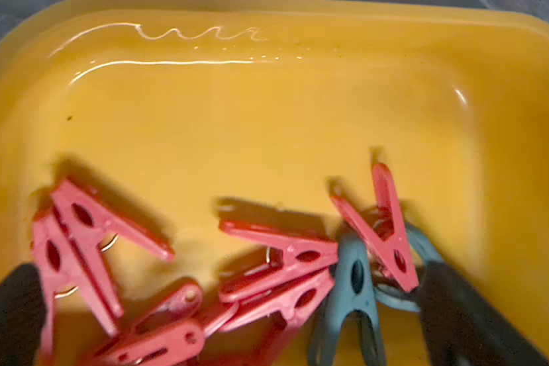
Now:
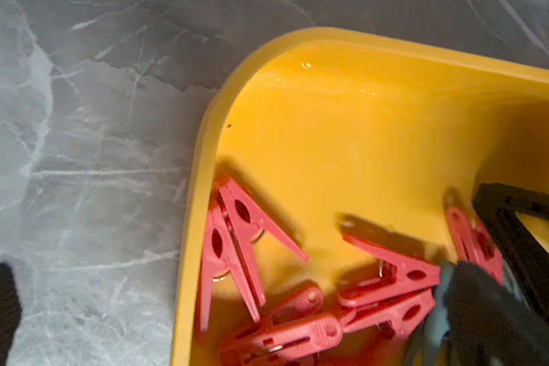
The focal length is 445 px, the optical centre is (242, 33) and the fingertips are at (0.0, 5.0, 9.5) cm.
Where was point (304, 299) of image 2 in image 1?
[180, 299]
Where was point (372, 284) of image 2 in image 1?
[260, 272]
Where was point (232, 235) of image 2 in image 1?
[73, 244]
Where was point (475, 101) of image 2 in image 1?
[360, 52]
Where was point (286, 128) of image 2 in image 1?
[137, 110]
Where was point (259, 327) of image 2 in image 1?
[118, 340]
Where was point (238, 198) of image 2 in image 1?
[76, 202]
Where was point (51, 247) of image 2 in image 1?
out of view
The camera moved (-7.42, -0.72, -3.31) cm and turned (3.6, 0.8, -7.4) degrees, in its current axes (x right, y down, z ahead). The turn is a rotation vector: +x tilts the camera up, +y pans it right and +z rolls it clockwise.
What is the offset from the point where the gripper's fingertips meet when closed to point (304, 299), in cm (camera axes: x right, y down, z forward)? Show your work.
Same point in image 1: (180, 299)
Lens distortion: small
Without the rotation = (180, 299) rotated by (-3.6, -0.8, 7.4) degrees = (134, 328)
Disparity in x = 134 − 304 = -170 px
Pixels from centre = 134 − 242 = -108 px
Depth = (focal length × move right − pixels from centre × move ahead) / disparity = (445 × (-7.42) − (-108) × (-3.31)) / (-170) = (-3301.9 − 357.48) / (-170) = -3659.38 / (-170) = 21.5 cm
Right of the camera ≈ 3.0 cm
Down from the camera ≈ 12.1 cm
Offset = (right, down, depth) − fingertips = (3.0, 12.1, 21.5) − (0.0, 5.0, 9.5) = (3.0, 7.1, 12.0) cm
Would closing now pinch that exact spot? no
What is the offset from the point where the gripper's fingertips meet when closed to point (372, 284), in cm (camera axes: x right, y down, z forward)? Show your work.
Same point in image 1: (260, 272)
Lens distortion: small
Without the rotation = (260, 272) rotated by (-3.6, -0.8, 7.4) degrees = (220, 309)
Disparity in x = 220 − 372 = -152 px
Pixels from centre = 220 − 242 = -22 px
Depth = (focal length × move right − pixels from centre × move ahead) / disparity = (445 × (-7.42) − (-22) × (-3.31)) / (-152) = (-3301.9 − 72.82) / (-152) = -3374.72 / (-152) = 22.2 cm
Right of the camera ≈ 6.5 cm
Down from the camera ≈ 11.8 cm
Offset = (right, down, depth) − fingertips = (6.5, 11.8, 22.2) − (0.0, 5.0, 9.5) = (6.5, 6.8, 12.7) cm
Would closing now pinch that exact spot? no
